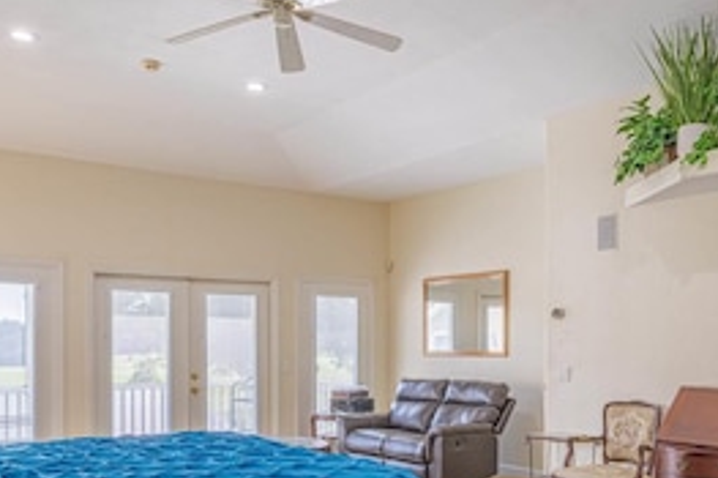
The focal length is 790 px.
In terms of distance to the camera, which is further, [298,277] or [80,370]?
[298,277]

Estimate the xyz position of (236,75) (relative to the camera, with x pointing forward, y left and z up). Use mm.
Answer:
(6091, 861, 1147)

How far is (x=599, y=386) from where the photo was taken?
5.46m

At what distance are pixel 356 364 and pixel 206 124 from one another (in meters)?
3.17

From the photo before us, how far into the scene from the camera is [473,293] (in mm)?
7979

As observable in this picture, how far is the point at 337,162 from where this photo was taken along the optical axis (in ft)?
25.5

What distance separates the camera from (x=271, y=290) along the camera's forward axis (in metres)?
8.29

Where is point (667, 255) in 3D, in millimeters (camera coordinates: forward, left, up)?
(5097, -2056, -116)

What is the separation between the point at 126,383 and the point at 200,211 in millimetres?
1795

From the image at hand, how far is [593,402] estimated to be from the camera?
217 inches

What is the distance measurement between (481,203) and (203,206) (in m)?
2.75

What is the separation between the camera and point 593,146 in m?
5.70

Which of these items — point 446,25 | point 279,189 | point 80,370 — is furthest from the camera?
point 279,189

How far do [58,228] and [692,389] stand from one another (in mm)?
5433

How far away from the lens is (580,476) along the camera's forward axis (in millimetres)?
4694

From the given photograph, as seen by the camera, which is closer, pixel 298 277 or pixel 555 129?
pixel 555 129

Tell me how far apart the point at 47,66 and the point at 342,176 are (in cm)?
294

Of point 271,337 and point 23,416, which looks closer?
point 23,416

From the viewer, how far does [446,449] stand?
6.72 meters

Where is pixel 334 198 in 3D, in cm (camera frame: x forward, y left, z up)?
(882, 23, 40)

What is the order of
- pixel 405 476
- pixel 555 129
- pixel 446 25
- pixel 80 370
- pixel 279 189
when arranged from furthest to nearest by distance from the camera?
1. pixel 279 189
2. pixel 80 370
3. pixel 555 129
4. pixel 446 25
5. pixel 405 476

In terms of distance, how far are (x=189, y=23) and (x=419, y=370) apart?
471 centimetres

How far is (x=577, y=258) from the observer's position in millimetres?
5749
